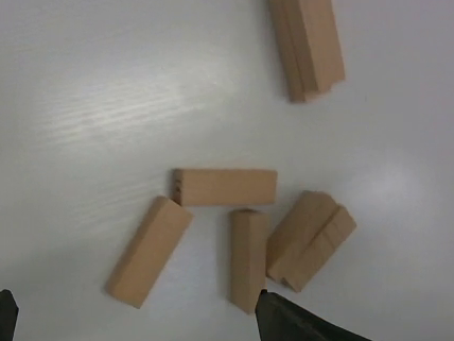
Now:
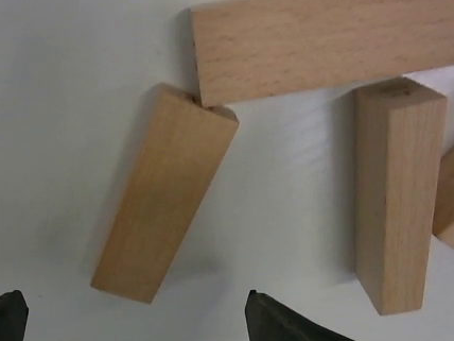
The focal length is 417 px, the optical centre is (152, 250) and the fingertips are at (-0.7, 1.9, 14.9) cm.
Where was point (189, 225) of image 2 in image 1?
[165, 264]
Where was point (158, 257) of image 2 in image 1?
[149, 279]
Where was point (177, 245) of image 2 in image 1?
[158, 274]
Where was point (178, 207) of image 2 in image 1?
[163, 251]
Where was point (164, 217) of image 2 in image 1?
[156, 256]
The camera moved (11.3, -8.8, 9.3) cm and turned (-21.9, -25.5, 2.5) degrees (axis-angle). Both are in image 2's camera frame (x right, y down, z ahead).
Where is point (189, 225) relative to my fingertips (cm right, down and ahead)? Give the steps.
In image 1: (165, 264)
Lens distortion: small
Without the rotation = (165, 264) rotated by (21.9, 25.5, -2.5) degrees = (375, 81)
Parallax in x = 375 - 189 = 186 px
Pixels from centre = 375 - 152 = 223 px
Depth = (focal length × move right - pixels from centre × move ahead) / parallax = (417 × 11.3 - 223 × 9.3) / 186 = (4712.1 - 2073.9) / 186 = 2638.2 / 186 = 14.2 cm
Right of the camera = (x - centre x) × depth / focal length = (189 - 152) × 14.2 / 417 = 1.3 cm
Down from the camera = (y - centre y) × depth / focal length = (225 - 250) × 14.2 / 417 = -0.9 cm
Offset = (right, down, depth) - fingertips = (1.3, -0.9, 14.2) - (-0.7, 1.9, 14.9) = (2.0, -2.8, -0.7) cm
Would the fingertips close on that exact spot? no
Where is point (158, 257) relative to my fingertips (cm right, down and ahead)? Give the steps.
In image 1: (149, 279)
Lens distortion: small
Without the rotation = (149, 279) rotated by (21.9, 25.5, -2.5) degrees = (353, 102)
Parallax in x = 353 - 158 = 195 px
Pixels from centre = 353 - 152 = 201 px
Depth = (focal length × move right - pixels from centre × move ahead) / parallax = (417 × 11.3 - 201 × 9.3) / 195 = (4712.1 - 1869.3) / 195 = 2842.8 / 195 = 14.6 cm
Right of the camera = (x - centre x) × depth / focal length = (158 - 152) × 14.6 / 417 = 0.2 cm
Down from the camera = (y - centre y) × depth / focal length = (257 - 250) × 14.6 / 417 = 0.2 cm
Offset = (right, down, depth) - fingertips = (0.2, 0.2, 14.6) - (-0.7, 1.9, 14.9) = (0.9, -1.7, -0.3) cm
Would the fingertips close on that exact spot? maybe
